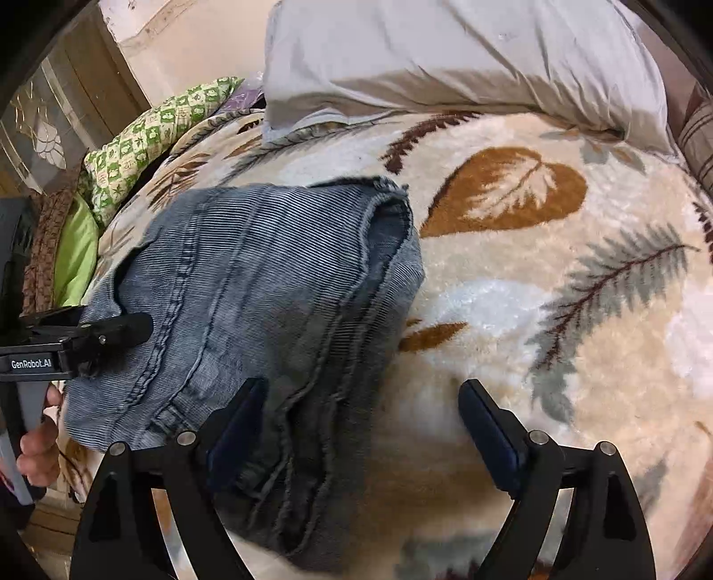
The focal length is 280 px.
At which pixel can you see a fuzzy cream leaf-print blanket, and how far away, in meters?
[503, 286], 0.143 meters

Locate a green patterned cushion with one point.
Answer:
(151, 134)

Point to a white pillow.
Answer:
[445, 58]

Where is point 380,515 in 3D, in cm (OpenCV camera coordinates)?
(0.8, 9.2, 9.5)

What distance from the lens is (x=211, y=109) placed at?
1.446ft

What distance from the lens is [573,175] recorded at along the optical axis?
176 mm

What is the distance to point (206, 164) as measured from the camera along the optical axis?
0.360 meters

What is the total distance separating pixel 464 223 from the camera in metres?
0.174

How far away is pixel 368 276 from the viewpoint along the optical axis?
0.122m

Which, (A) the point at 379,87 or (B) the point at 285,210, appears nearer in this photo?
(B) the point at 285,210

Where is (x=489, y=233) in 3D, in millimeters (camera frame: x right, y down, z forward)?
(86, -49, 166)

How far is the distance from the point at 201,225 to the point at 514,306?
0.182 m

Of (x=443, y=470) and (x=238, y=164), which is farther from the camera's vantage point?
(x=238, y=164)

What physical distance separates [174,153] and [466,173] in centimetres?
58.1

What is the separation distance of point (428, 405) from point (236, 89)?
748 millimetres

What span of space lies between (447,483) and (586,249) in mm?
171

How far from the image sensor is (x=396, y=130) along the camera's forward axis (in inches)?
10.29

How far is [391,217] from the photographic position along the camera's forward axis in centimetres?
12.9

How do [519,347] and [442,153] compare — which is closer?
[519,347]

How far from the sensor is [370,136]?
26.7 cm

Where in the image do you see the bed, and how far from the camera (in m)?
(557,402), 0.102 m
